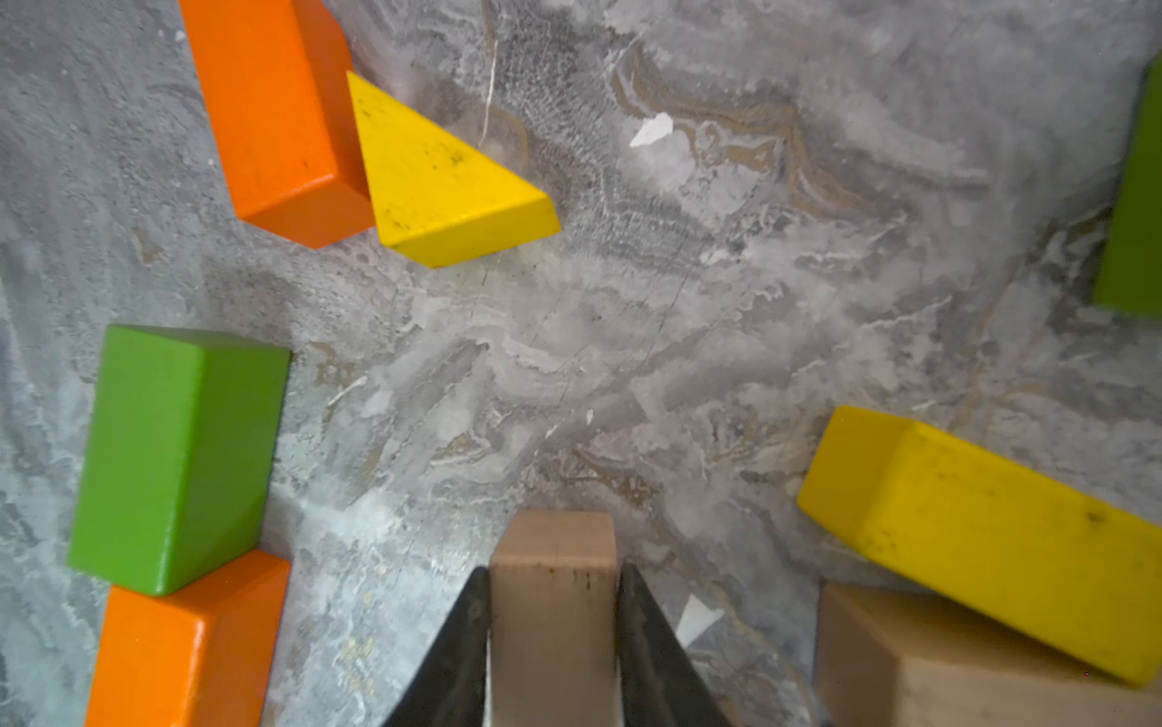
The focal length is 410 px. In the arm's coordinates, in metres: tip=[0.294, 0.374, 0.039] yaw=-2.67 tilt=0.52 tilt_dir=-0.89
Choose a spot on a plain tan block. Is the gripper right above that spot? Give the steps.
Plain tan block: at (554, 558)
Where the gripper would land: (560, 590)
Error right in the image ≈ 0.000 m
Error up in the image ≈ 0.013 m
Image right, in the arm's axes = (cos(yaw), sin(yaw)) = (cos(-2.67), sin(-2.67)) = (-0.891, -0.454)
Image up, in the arm's axes = (-sin(yaw), cos(yaw)) = (0.454, -0.891)
Move = error right · image right + error up · image up = 0.000 · (-0.891, -0.454) + 0.013 · (0.454, -0.891) = (0.006, -0.012) m
New position = tip + move = (0.294, 0.374) + (0.006, -0.012) = (0.300, 0.362) m
Length of the move = √(0.006² + (-0.012)²) = 0.013 m
Lined up (within 0.02 m)? 0.013 < 0.02, so yes
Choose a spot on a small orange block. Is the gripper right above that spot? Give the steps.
Small orange block: at (187, 644)
Where the gripper would land: (560, 590)
Error right in the image ≈ -0.094 m
Error up in the image ≈ -0.017 m
Image right, in the arm's axes = (cos(yaw), sin(yaw)) = (cos(-2.67), sin(-2.67)) = (-0.891, -0.454)
Image up, in the arm's axes = (-sin(yaw), cos(yaw)) = (0.454, -0.891)
Move = error right · image right + error up · image up = -0.094 · (-0.891, -0.454) + (-0.017) · (0.454, -0.891) = (0.076, 0.058) m
New position = tip + move = (0.294, 0.374) + (0.076, 0.058) = (0.370, 0.432) m
Length of the move = √(0.076² + 0.058²) = 0.096 m
Lined up (within 0.02 m)? 0.096 ≥ 0.02, so no
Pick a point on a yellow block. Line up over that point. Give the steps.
Yellow block: at (926, 526)
Where the gripper would land: (560, 590)
Error right in the image ≈ 0.075 m
Error up in the image ≈ 0.019 m
Image right, in the arm's axes = (cos(yaw), sin(yaw)) = (cos(-2.67), sin(-2.67)) = (-0.891, -0.454)
Image up, in the arm's axes = (-sin(yaw), cos(yaw)) = (0.454, -0.891)
Move = error right · image right + error up · image up = 0.075 · (-0.891, -0.454) + 0.019 · (0.454, -0.891) = (-0.058, -0.051) m
New position = tip + move = (0.294, 0.374) + (-0.058, -0.051) = (0.236, 0.323) m
Length of the move = √((-0.058)² + (-0.051)²) = 0.077 m
Already lined up (within 0.02 m)? 0.077 ≥ 0.02, so no
